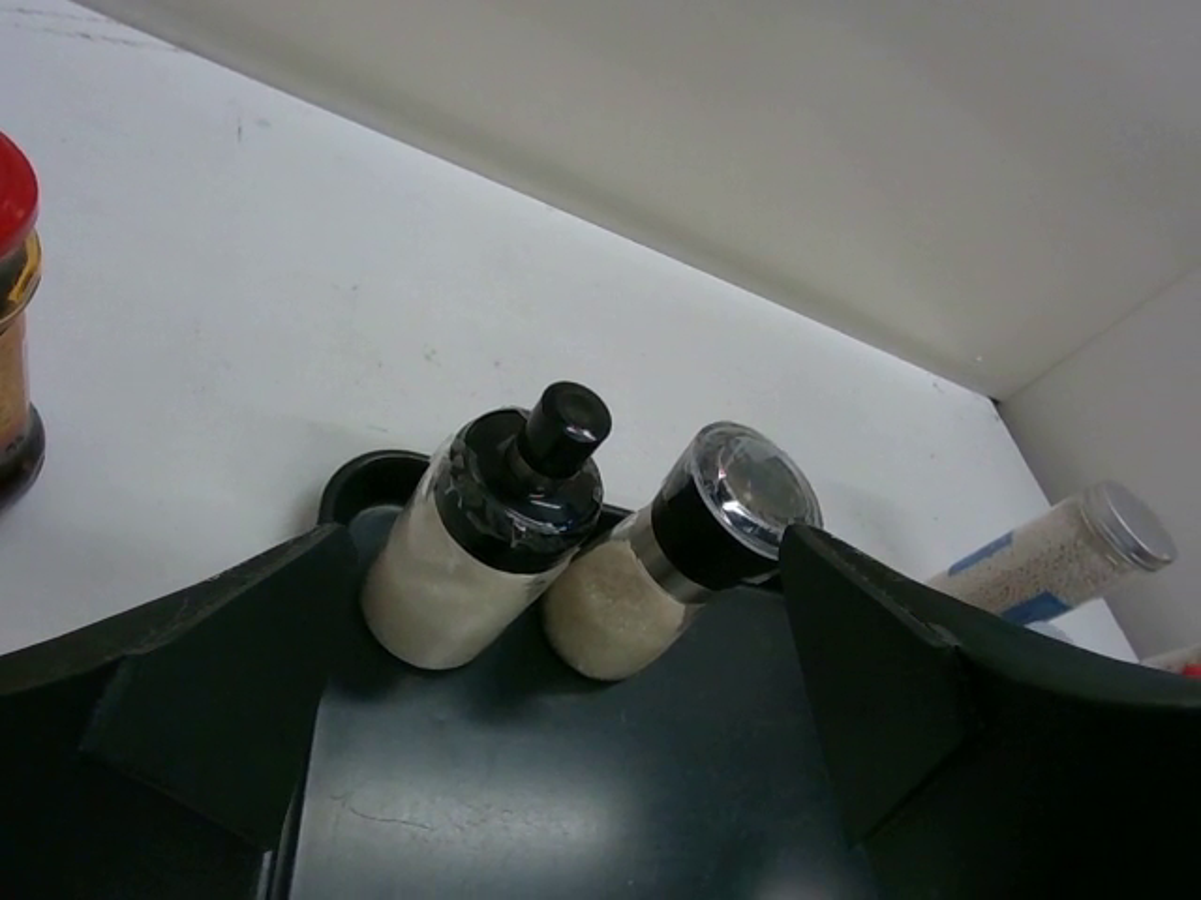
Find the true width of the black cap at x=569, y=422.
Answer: Looks like 32 millimeters.
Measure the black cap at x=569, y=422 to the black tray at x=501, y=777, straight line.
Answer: I'd say 162 millimeters.
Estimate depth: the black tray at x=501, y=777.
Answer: The depth is 300 millimeters.
